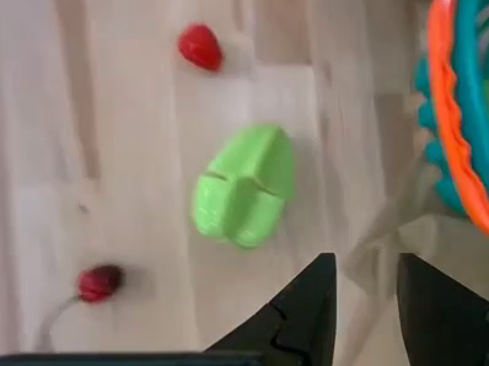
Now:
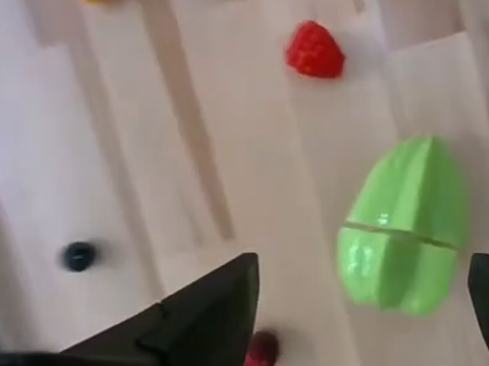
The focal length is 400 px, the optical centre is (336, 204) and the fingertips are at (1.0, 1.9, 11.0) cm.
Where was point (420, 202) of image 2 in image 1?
[264, 158]
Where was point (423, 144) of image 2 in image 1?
[271, 127]
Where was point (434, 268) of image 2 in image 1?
[265, 210]
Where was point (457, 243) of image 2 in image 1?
[284, 197]
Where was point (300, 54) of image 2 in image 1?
[190, 44]
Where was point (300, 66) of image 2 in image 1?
[187, 53]
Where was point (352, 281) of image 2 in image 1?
[201, 216]
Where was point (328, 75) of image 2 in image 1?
[208, 66]
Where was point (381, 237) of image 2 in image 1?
[230, 182]
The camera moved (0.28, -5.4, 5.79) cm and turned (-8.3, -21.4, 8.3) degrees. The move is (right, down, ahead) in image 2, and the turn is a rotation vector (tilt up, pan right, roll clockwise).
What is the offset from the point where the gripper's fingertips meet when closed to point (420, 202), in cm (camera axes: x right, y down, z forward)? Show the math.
Match in image 1: (264, 158)
Lens distortion: small
Without the rotation = (264, 158) rotated by (8.3, 21.4, -8.3) degrees = (405, 98)
Shift in y = 98 - 202 = -104 px
Pixels from centre = 98 - 204 = -106 px
Depth = (focal length * move down - pixels from centre * move ahead) / shift = (400 * (-5.4) - (-106) * 5.79) / (-104) = (-2160 - (-613.74)) / (-104) = -1546.26 / (-104) = 14.9 cm
Right of the camera = (x - centre x) * depth / focal length = (420 - 336) * 14.9 / 400 = 3.1 cm
Down from the camera = (y - centre y) * depth / focal length = (202 - 204) * 14.9 / 400 = -0.1 cm
From the fingertips = (right, down, depth) - fingertips = (3.1, -0.1, 14.9) - (1.0, 1.9, 11.0) = (2.1, -2.0, 3.9) cm
Between the fingers? no
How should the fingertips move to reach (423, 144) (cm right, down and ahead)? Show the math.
Match in image 1: (271, 127)
Lens distortion: small
Without the rotation = (271, 127) rotated by (8.3, 21.4, -8.3) degrees = (407, 63)
Shift in y = 63 - 144 = -81 px
Pixels from centre = 63 - 204 = -141 px
Depth = (focal length * move down - pixels from centre * move ahead) / shift = (400 * (-5.4) - (-141) * 5.79) / (-81) = (-2160 - (-816.39)) / (-81) = -1343.61 / (-81) = 16.6 cm
Right of the camera = (x - centre x) * depth / focal length = (423 - 336) * 16.6 / 400 = 3.6 cm
Down from the camera = (y - centre y) * depth / focal length = (144 - 204) * 16.6 / 400 = -2.5 cm
From the fingertips = (right, down, depth) - fingertips = (3.6, -2.5, 16.6) - (1.0, 1.9, 11.0) = (2.6, -4.4, 5.6) cm
Between the fingers? no
